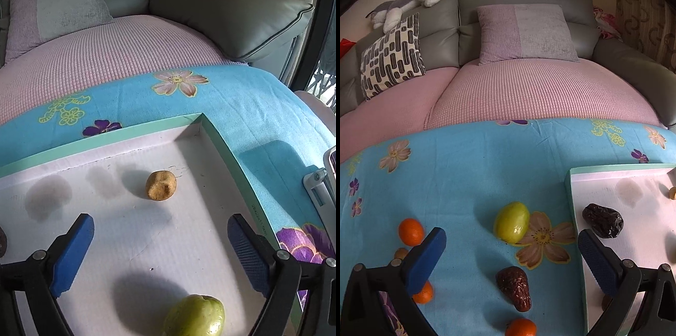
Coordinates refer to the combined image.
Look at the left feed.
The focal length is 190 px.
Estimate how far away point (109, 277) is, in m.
0.13
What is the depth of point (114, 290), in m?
0.12
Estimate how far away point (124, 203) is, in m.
0.16
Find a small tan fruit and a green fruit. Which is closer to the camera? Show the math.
Small tan fruit: at (160, 185), depth ≈ 15.2 cm
Green fruit: at (193, 325), depth ≈ 7.8 cm
Compare the depths: 7.8 < 15.2
Closer: green fruit
